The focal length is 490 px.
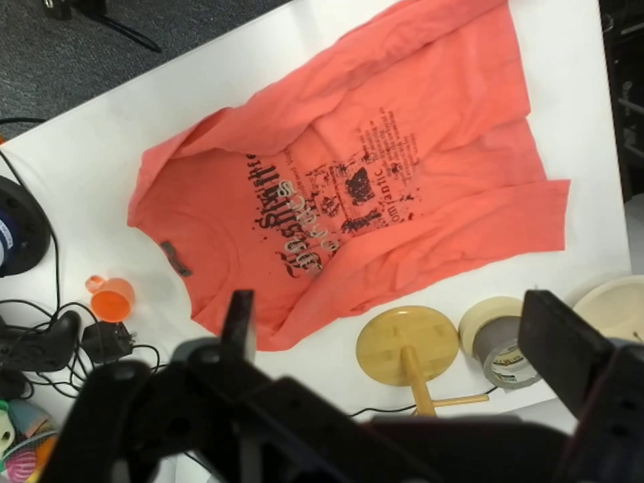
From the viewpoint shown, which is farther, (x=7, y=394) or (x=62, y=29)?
(x=62, y=29)

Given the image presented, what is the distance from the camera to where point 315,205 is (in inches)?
26.88

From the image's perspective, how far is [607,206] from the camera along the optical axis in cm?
71.2

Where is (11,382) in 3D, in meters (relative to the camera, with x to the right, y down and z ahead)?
(-0.509, 0.231, 0.774)

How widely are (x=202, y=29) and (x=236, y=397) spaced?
52.07 inches

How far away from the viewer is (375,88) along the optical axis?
24.00 inches

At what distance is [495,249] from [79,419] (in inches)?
27.39

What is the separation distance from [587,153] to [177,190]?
54.6 centimetres

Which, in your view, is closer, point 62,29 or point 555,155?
point 555,155

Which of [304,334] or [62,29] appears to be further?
[62,29]

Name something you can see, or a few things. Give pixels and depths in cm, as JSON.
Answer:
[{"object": "orange cup", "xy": [112, 300], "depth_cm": 69.9}]

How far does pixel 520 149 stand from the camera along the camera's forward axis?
0.655 meters

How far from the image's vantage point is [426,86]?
611mm

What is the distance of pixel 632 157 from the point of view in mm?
1258

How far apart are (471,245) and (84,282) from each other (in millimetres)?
575

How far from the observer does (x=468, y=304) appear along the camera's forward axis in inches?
30.79

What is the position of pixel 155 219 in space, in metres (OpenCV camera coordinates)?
(-0.232, -0.030, 0.673)

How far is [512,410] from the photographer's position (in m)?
0.917
